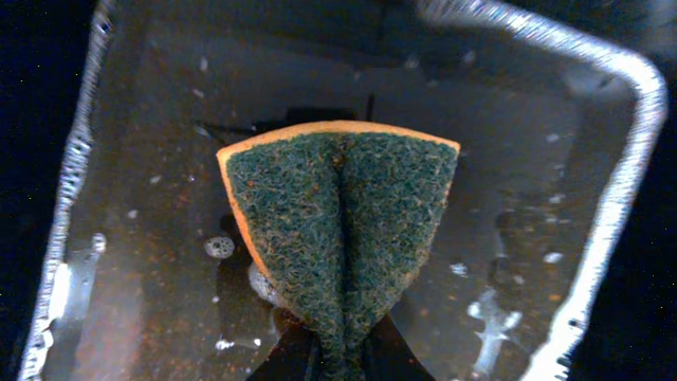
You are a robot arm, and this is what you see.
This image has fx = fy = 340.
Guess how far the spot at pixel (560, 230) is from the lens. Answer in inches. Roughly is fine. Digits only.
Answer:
5
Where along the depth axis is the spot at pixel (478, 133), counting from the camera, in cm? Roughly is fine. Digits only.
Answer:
11
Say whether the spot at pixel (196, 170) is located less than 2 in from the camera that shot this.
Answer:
Nope
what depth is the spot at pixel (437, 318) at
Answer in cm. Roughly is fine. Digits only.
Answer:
12
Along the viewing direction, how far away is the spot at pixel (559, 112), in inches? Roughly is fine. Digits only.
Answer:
4
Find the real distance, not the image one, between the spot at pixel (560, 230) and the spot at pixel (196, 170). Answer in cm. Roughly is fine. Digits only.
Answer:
12
